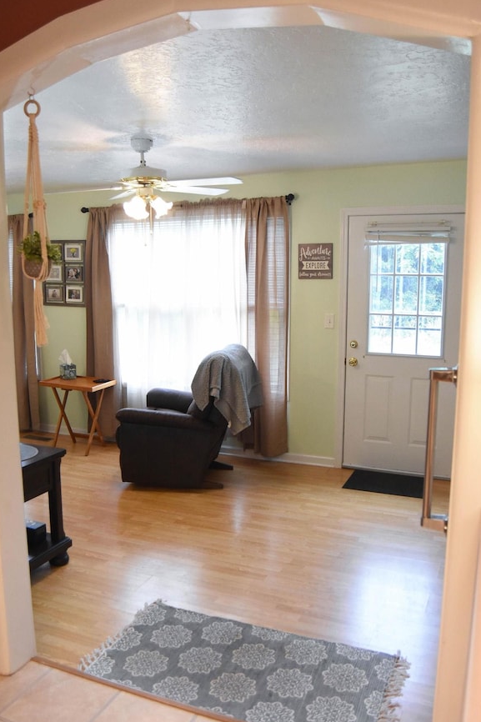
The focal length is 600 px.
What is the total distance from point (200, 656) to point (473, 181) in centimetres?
212

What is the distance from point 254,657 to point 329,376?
9.01ft

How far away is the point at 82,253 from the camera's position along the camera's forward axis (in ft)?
18.8

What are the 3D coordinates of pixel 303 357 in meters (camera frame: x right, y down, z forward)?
(0.53, -0.03, 4.98)

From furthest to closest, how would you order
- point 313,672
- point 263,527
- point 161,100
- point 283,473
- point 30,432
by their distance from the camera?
point 30,432 > point 283,473 > point 263,527 > point 161,100 > point 313,672

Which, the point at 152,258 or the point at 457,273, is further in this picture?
the point at 152,258

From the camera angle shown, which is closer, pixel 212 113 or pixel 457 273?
pixel 212 113

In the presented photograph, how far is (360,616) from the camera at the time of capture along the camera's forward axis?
280 cm

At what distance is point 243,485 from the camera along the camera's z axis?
455cm

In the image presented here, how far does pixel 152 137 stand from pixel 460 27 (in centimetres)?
254

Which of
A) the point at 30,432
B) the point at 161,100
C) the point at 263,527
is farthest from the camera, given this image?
the point at 30,432

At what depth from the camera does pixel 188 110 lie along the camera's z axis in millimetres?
3022

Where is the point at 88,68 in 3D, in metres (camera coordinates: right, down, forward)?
(-0.61, -1.17, 2.41)

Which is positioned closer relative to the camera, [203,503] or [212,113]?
[212,113]

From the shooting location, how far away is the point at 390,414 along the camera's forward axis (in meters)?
4.74

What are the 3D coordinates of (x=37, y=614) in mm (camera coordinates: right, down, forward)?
(-951, 1192, 2790)

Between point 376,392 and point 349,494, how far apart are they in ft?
2.90

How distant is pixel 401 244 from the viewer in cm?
459

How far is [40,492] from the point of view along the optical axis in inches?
127

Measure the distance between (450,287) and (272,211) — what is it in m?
1.51

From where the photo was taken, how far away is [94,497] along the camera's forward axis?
14.1 ft

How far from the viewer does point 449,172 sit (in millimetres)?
4379

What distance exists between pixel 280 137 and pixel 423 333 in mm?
1915
